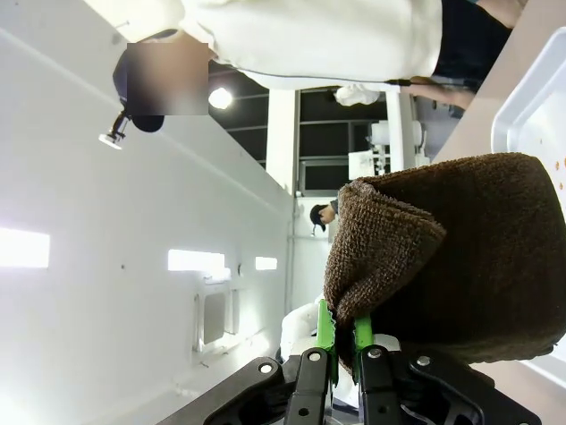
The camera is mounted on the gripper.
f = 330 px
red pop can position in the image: can't see any red pop can
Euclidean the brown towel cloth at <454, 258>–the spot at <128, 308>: 232.0 cm
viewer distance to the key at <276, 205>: can't see any key
